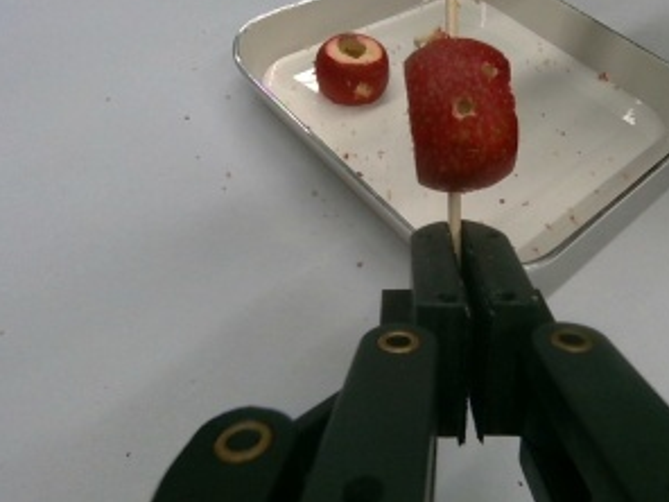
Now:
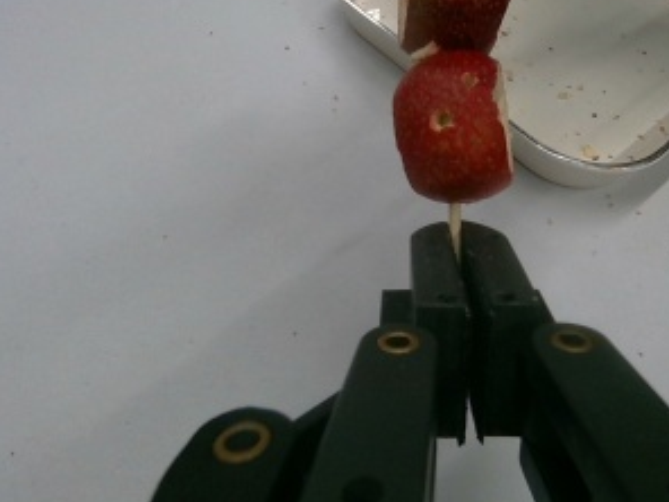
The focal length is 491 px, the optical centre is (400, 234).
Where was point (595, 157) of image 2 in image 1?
hidden
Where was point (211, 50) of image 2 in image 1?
[103, 118]
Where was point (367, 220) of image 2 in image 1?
[237, 317]
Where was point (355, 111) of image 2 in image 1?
[247, 191]
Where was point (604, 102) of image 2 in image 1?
[514, 187]
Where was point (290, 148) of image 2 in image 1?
[167, 231]
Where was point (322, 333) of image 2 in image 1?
[160, 456]
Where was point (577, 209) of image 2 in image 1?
hidden
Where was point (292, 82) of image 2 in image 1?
[184, 156]
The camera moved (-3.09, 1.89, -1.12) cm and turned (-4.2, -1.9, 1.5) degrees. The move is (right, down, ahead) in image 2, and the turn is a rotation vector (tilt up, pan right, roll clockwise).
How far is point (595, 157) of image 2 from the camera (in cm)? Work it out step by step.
In image 1: hidden, so can't triangulate
Depth by eye ~ 17.0 cm
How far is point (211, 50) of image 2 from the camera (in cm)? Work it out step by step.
In image 1: (103, 118)
Lens distortion: small
Corrected for the turn = (103, 118) rotated by (4.2, 1.9, -1.5) degrees = (116, 90)
Disparity in x = 116 - 211 = -95 px
Pixels from centre = 116 - 400 = -284 px
Depth = (focal length * move right - pixels from centre * move ahead) / disparity = (491 * (-3.09) - (-284) * (-1.12)) / (-95) = (-1517.19 - 318.08) / (-95) = -1835.27 / (-95) = 19.3 cm
